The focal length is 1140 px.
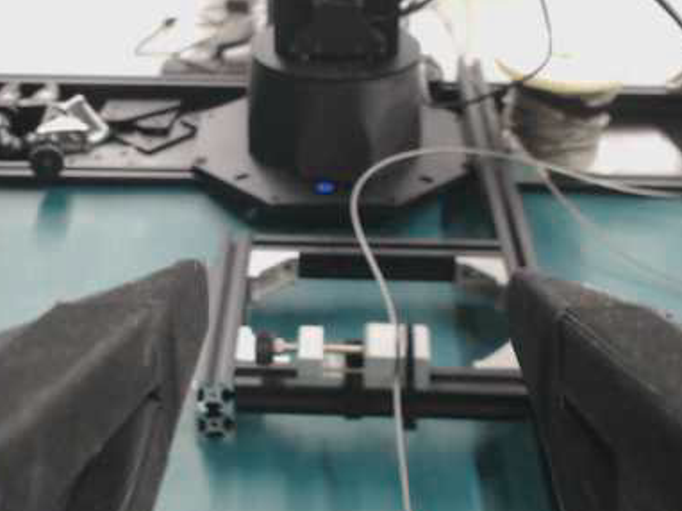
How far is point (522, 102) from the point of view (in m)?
0.861

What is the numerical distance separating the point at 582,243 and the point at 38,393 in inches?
26.51

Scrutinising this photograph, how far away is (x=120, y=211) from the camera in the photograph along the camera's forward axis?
2.544 feet

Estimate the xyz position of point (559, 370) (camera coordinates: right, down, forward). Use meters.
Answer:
(0.027, 0.014, 0.140)

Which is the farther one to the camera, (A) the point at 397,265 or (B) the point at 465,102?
(B) the point at 465,102

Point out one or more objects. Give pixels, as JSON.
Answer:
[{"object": "wire", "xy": [400, 431]}]

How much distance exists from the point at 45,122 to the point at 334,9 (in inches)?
10.19

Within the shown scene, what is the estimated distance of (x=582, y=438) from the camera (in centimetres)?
13.8

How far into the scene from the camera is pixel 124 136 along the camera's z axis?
0.869m

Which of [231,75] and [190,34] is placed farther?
[190,34]

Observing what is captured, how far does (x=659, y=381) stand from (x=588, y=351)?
1.8 cm

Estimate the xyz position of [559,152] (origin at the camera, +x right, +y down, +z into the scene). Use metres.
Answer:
(0.165, -0.077, 0.857)

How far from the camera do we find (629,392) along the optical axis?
0.115 meters

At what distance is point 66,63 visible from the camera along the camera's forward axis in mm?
1009

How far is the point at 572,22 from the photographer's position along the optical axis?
44.13 inches

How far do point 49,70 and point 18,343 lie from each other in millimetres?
912

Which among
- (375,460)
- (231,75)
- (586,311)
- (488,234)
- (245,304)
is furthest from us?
(231,75)

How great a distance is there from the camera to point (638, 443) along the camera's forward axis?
4.50 inches
